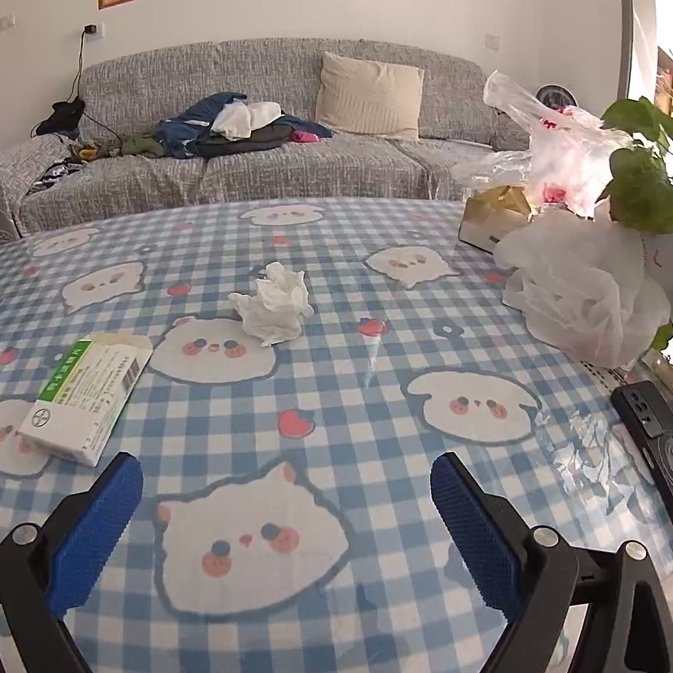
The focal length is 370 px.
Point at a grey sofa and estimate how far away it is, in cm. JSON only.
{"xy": [256, 164], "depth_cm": 92.9}
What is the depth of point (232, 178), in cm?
93.2
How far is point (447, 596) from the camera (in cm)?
15.0
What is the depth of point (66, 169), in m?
1.043
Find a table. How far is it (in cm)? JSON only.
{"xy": [329, 338], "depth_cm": 29.7}
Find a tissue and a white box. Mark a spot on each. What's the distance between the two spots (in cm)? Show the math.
Tissue: pixel (274, 311), depth ≈ 27.7 cm
White box: pixel (86, 400), depth ≈ 21.8 cm
Difference in the image plane ≈ 13.9 cm
Depth difference = 27.7 − 21.8 = 5.9 cm
Distance = √(difference in the image plane² + depth difference²) = √(13.9² + 5.9²) = 15.1 cm
